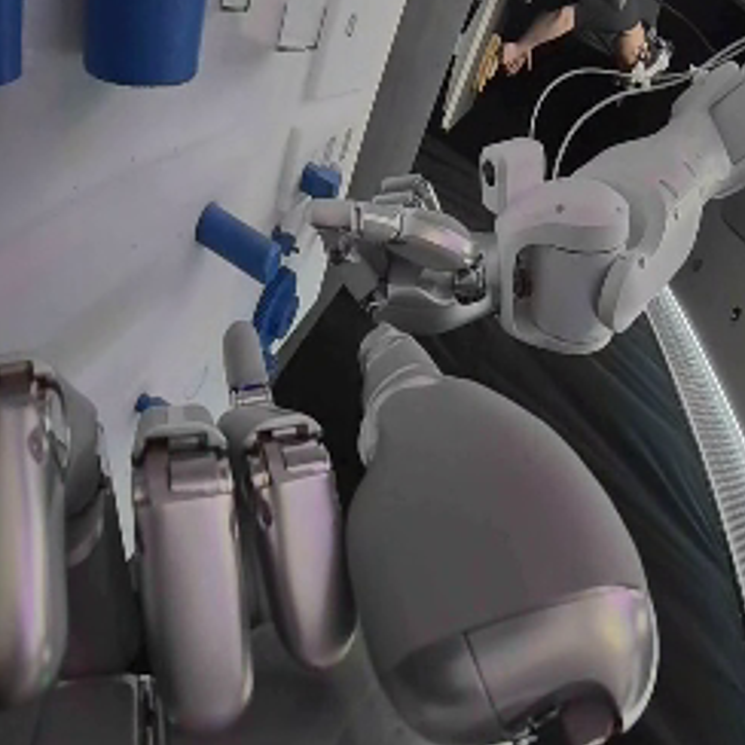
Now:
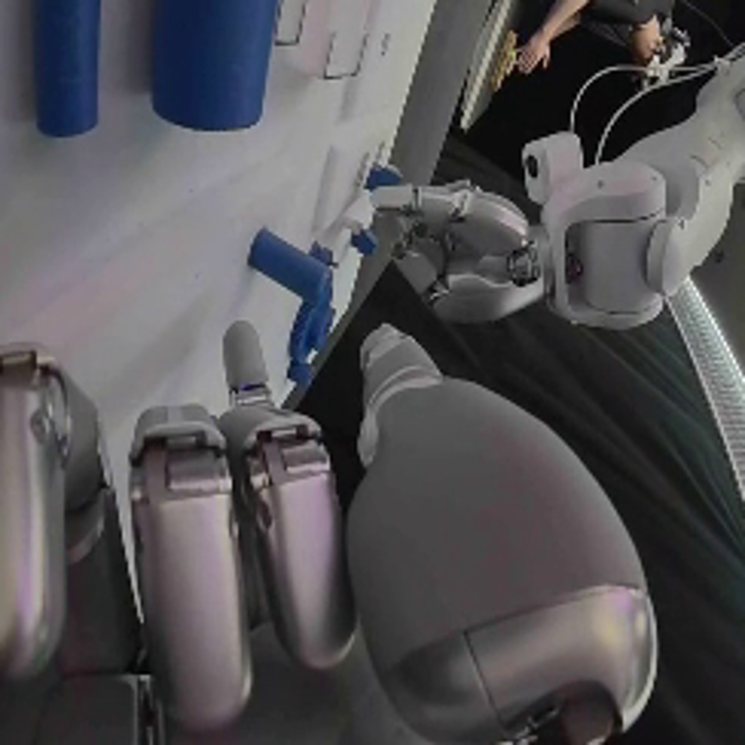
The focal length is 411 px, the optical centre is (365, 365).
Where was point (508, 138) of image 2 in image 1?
[479, 140]
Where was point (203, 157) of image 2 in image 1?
[144, 124]
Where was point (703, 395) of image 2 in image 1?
[679, 401]
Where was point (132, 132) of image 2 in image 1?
[65, 93]
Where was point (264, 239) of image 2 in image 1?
[212, 214]
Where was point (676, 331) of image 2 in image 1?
[652, 337]
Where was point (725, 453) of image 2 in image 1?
[700, 458]
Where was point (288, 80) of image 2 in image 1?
[242, 51]
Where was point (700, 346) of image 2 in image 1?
[676, 353]
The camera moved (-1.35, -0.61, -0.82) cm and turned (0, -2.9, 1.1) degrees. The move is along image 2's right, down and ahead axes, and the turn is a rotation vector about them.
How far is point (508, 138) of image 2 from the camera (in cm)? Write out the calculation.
Match in image 1: (479, 140)
Lens distortion: too large to triangulate
Depth ≈ 277.2 cm
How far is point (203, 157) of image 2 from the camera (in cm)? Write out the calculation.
Match in image 1: (144, 124)
Lens distortion: too large to triangulate
Depth ≈ 13.5 cm
